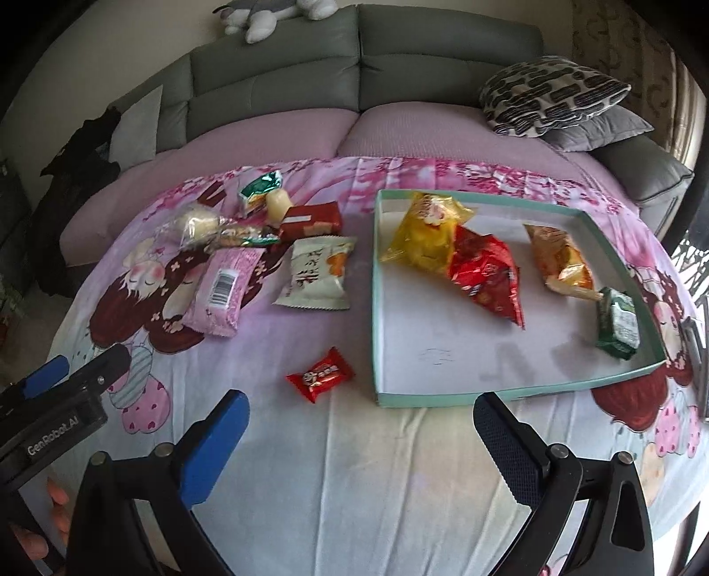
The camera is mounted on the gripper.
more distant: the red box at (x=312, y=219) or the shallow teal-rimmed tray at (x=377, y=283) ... the red box
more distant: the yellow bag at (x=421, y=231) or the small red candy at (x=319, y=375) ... the yellow bag
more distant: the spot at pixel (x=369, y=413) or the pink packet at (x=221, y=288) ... the pink packet at (x=221, y=288)
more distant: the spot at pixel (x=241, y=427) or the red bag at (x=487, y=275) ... the red bag at (x=487, y=275)
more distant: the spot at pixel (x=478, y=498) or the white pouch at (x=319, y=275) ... the white pouch at (x=319, y=275)
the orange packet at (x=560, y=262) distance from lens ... 0.197 m
